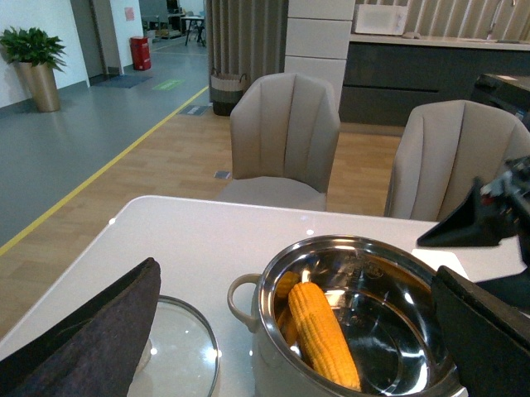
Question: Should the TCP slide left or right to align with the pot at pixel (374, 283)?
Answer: Right for the pot at pixel (374, 283).

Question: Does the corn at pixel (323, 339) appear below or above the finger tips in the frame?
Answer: The corn at pixel (323, 339) appears below the finger tips in the frame.

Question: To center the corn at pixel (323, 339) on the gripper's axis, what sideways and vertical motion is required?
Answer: Move 6.1 centimetres right and 26.3 centimetres down.

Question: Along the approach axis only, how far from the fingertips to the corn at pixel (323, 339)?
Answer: That'd be 17.8 centimetres.

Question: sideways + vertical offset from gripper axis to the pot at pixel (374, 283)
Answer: It's 14.5 centimetres right and 25.6 centimetres down in the gripper's frame.

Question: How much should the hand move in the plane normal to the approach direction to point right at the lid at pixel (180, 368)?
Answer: The in-plane displacement from the gripper axis to the lid at pixel (180, 368) amounts to 12.2 centimetres left and 34.9 centimetres down.

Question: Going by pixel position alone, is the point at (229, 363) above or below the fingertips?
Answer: The point at (229, 363) appears below the fingertips in the image.

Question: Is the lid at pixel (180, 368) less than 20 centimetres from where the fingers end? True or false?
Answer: False

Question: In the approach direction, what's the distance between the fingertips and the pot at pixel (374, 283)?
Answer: 26.3 centimetres in the pointing direction.

